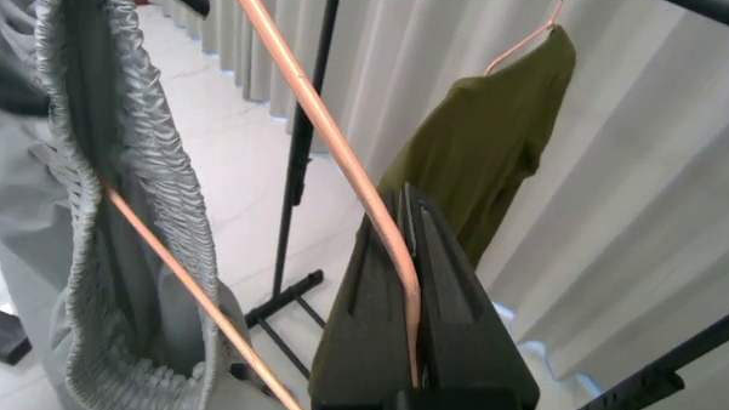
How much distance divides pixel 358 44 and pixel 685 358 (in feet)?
4.698

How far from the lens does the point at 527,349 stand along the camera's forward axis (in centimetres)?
137.2

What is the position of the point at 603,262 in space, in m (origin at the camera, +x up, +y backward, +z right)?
(-0.164, -1.107, 0.682)

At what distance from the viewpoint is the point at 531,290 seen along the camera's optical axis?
1.334 metres

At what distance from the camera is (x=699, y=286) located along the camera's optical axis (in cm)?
96.7

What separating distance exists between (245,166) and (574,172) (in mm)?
1315

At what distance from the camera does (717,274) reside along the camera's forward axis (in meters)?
0.933

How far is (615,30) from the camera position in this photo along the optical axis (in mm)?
932

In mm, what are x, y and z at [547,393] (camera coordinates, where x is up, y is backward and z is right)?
(-633, -1292, 614)

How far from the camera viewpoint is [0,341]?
0.986 meters

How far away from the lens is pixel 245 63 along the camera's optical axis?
6.728 ft

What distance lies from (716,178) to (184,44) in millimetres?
2660

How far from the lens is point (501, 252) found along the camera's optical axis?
1.396 meters

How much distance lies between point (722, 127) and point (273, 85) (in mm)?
1755

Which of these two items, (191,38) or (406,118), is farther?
(191,38)

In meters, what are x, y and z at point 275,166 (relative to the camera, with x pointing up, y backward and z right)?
(0.178, -1.816, -0.414)

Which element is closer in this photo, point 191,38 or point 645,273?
point 645,273

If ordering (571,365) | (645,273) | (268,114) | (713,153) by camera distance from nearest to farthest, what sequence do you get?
(713,153) → (645,273) → (571,365) → (268,114)

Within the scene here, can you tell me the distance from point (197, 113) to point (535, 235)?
5.463ft

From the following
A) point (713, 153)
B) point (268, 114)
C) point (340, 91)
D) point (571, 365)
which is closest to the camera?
point (713, 153)

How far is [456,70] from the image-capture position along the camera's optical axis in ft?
4.172

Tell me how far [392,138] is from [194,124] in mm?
1004

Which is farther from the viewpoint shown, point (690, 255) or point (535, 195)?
point (535, 195)
